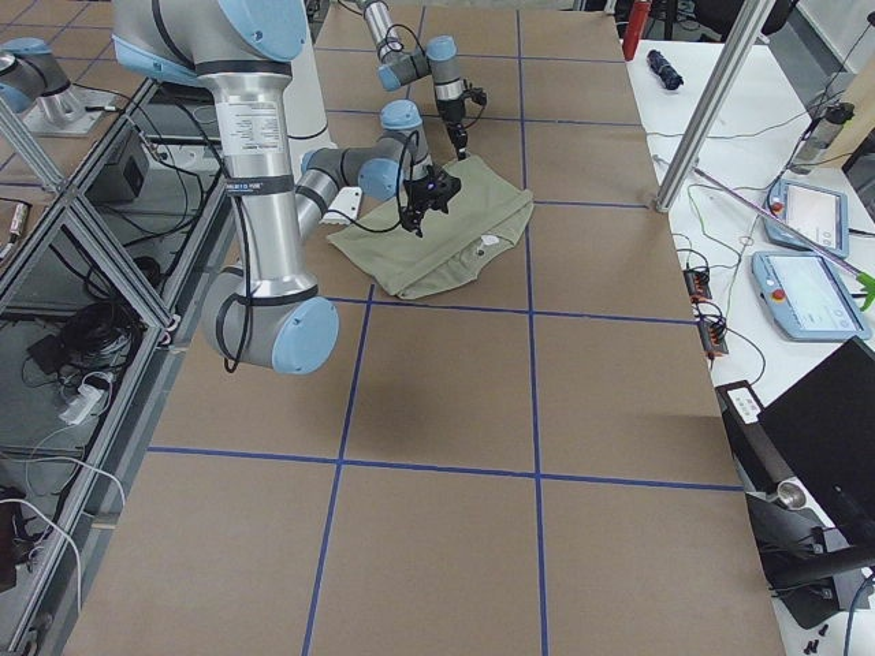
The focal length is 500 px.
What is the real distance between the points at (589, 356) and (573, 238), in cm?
37.6
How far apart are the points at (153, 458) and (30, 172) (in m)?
1.06
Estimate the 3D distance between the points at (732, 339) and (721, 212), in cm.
49.5
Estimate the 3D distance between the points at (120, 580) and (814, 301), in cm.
173.2
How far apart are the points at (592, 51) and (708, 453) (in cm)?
160.9
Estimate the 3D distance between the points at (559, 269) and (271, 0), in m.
0.92
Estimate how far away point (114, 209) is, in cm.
245.3
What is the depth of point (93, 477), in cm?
174.3
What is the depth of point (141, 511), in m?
0.96
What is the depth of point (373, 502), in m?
0.98
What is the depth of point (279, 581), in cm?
89.8
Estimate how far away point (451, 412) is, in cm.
108.4
